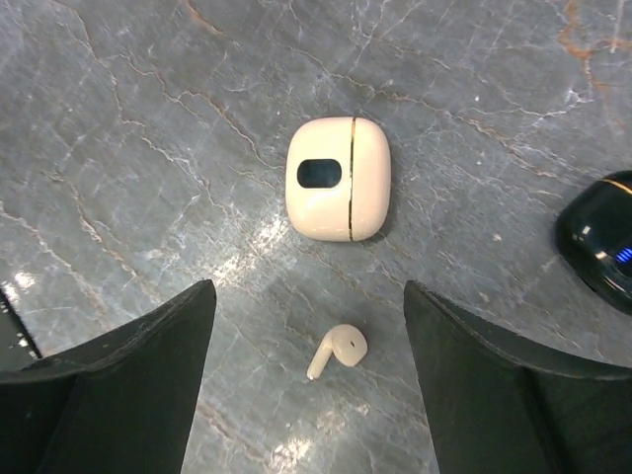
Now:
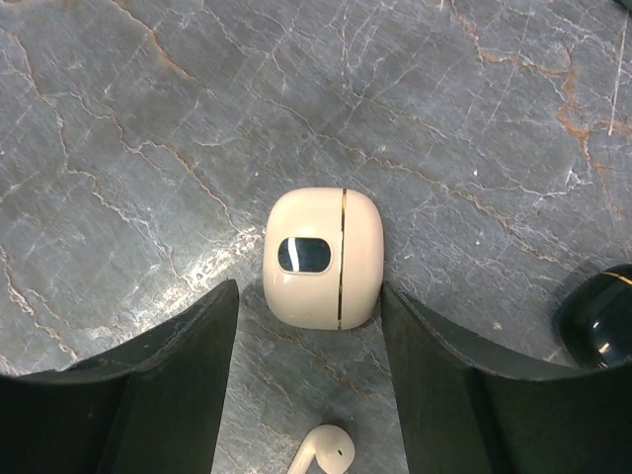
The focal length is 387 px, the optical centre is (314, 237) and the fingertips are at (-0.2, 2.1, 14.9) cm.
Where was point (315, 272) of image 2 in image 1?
[328, 187]
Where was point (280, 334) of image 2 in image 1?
[302, 250]
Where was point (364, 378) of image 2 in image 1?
[376, 286]
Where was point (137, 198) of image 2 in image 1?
[179, 141]
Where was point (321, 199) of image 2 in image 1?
[333, 127]
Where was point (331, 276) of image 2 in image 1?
[342, 191]
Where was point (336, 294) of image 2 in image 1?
[347, 207]
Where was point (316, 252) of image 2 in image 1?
[329, 170]
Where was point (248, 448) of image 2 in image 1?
[276, 347]
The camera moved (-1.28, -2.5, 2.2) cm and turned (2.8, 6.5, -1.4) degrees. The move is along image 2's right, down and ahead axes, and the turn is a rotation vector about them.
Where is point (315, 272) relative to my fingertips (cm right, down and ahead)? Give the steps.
Match in image 1: (328, 187)
Lens distortion: small
Without the rotation = (328, 187) rotated by (-2.8, -6.5, 1.4) degrees = (285, 206)
Disparity in y = 206 − 272 = -66 px
Pixels from centre = 206 − 237 = -31 px
Depth = (focal length × move down − pixels from centre × move ahead) / disparity = (387 × (-2.5) − (-31) × 2.2) / (-66) = (-967.5 − (-68.2)) / (-66) = -899.3 / (-66) = 13.6 cm
Right of the camera = (x − centre x) × depth / focal length = (315 − 314) × 13.6 / 387 = 0.0 cm
Down from the camera = (y − centre y) × depth / focal length = (272 − 237) × 13.6 / 387 = 1.2 cm
From the fingertips = (right, down, depth) − fingertips = (0.0, 1.2, 13.6) − (-0.2, 2.1, 14.9) = (0.2, -0.9, -1.3) cm
Between the fingers? maybe
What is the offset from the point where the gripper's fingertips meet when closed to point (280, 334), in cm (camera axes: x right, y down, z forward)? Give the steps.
Match in image 1: (302, 250)
Lens distortion: small
Without the rotation = (302, 250) rotated by (-2.8, -6.5, 1.4) degrees = (257, 268)
Disparity in y = 268 − 334 = -66 px
Pixels from centre = 268 − 237 = 31 px
Depth = (focal length × move down − pixels from centre × move ahead) / disparity = (387 × (-2.5) − 31 × 2.2) / (-66) = (-967.5 − 68.2) / (-66) = -1035.7 / (-66) = 15.7 cm
Right of the camera = (x − centre x) × depth / focal length = (280 − 314) × 15.7 / 387 = -1.4 cm
Down from the camera = (y − centre y) × depth / focal length = (334 − 237) × 15.7 / 387 = 3.9 cm
From the fingertips = (right, down, depth) − fingertips = (-1.4, 3.9, 15.7) − (-0.2, 2.1, 14.9) = (-1.2, 1.8, 0.8) cm
Between the fingers? no
